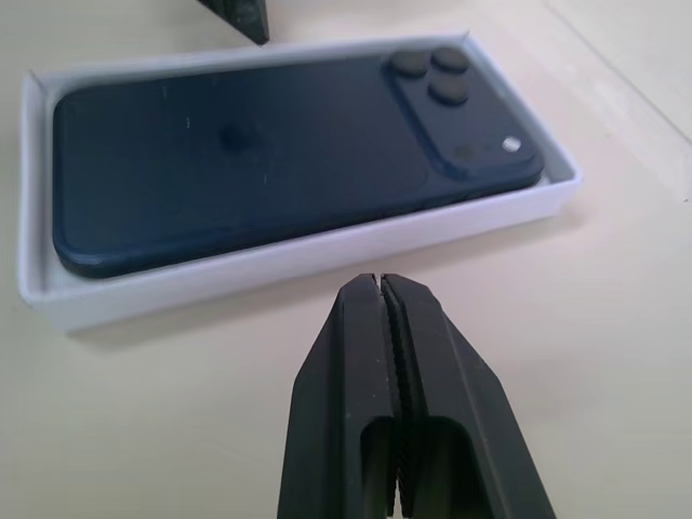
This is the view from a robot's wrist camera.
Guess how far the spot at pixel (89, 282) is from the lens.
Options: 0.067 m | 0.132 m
0.132 m

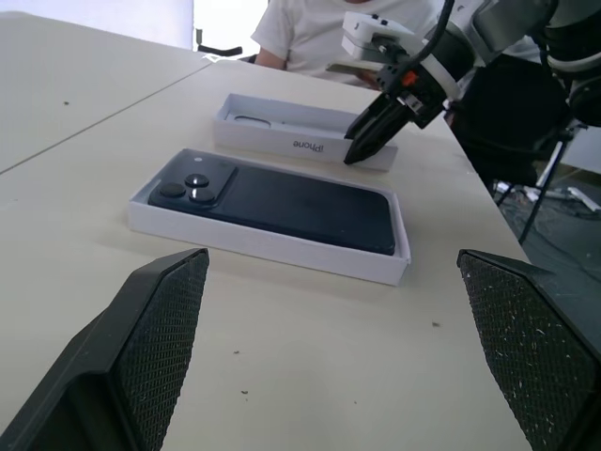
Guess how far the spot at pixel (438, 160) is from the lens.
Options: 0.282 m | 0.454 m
0.454 m

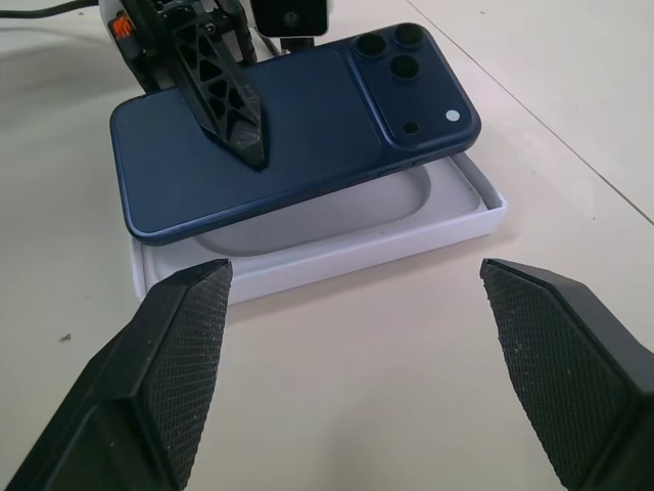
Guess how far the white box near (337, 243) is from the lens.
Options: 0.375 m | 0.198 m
0.198 m

